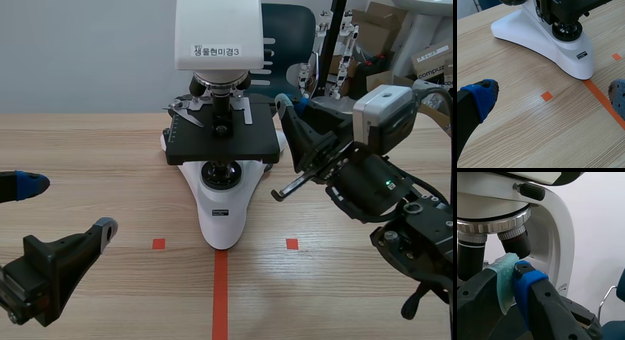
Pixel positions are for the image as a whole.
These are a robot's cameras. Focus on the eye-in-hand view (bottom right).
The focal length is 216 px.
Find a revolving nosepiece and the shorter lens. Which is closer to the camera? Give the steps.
Revolving nosepiece: at (489, 221), depth ≈ 15.2 cm
Shorter lens: at (516, 240), depth ≈ 17.5 cm
Depths: 15.2 < 17.5
Closer: revolving nosepiece
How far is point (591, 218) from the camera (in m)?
1.065
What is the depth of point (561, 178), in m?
0.199
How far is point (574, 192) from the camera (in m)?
1.052
